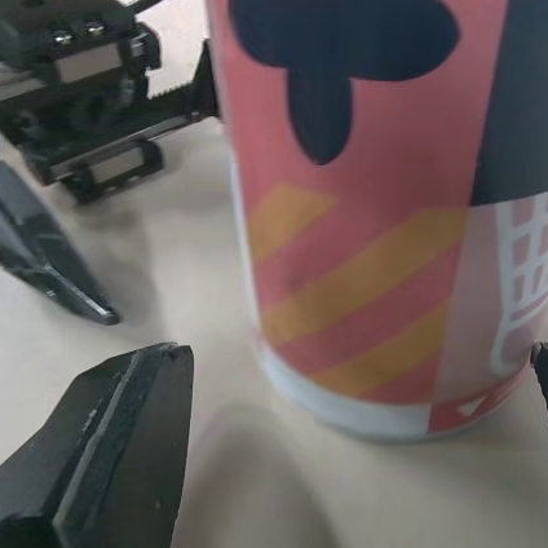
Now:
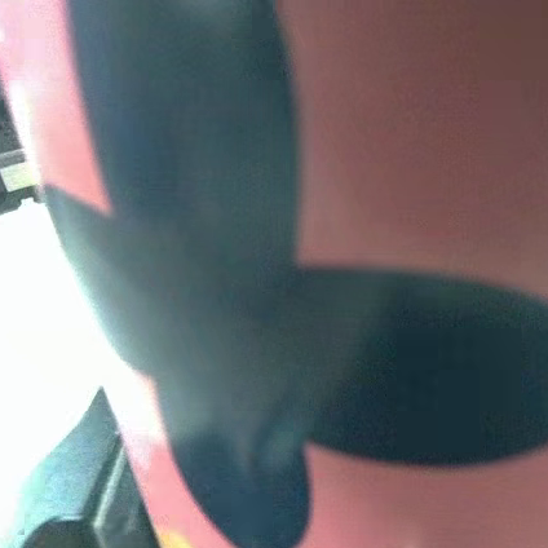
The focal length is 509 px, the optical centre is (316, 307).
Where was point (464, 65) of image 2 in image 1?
out of view
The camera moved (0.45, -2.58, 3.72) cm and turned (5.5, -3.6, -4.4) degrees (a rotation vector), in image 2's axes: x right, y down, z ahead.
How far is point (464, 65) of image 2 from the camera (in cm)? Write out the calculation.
Match in image 1: out of view, so can't triangulate
Depth ~ 4.7 cm
